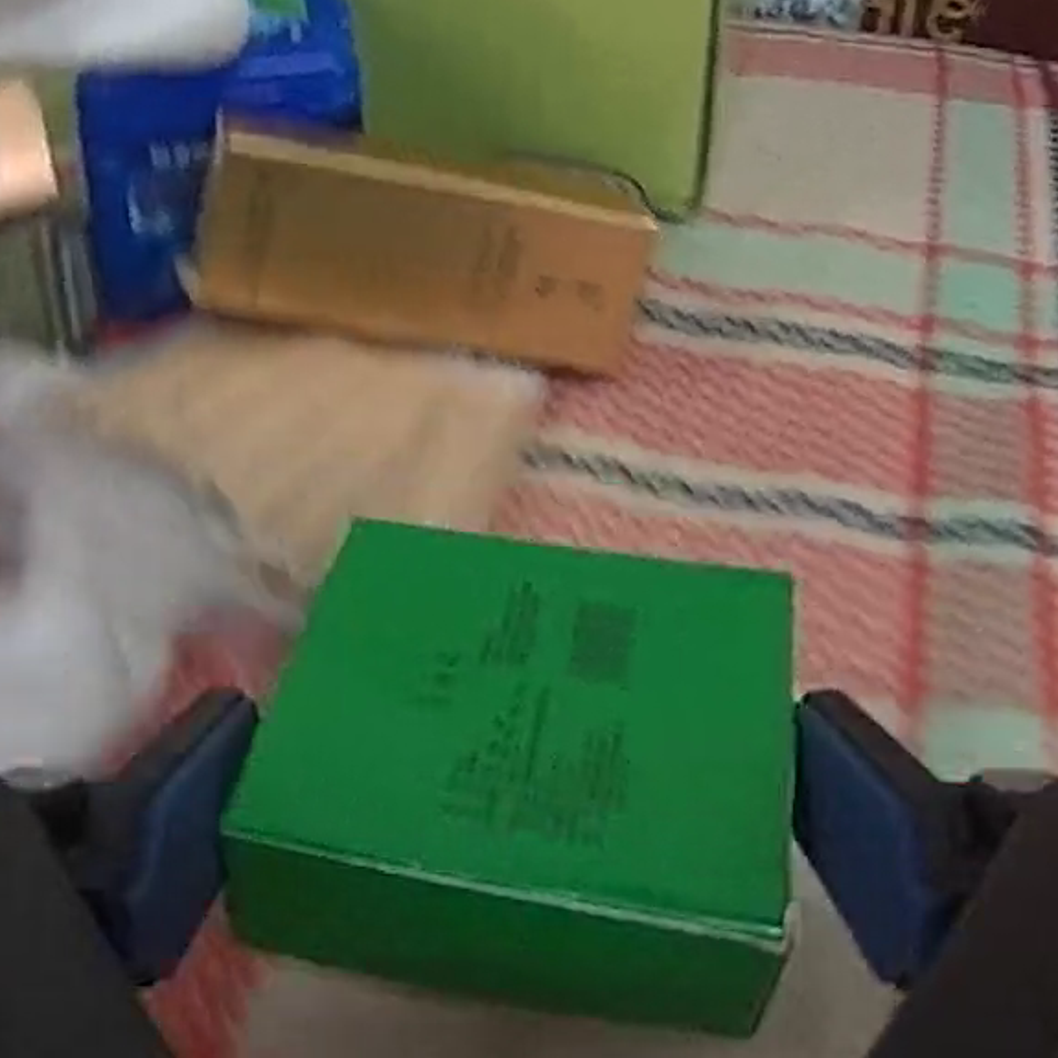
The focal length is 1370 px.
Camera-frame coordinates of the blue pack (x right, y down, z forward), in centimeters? (-5.4, -4.7, 23.9)
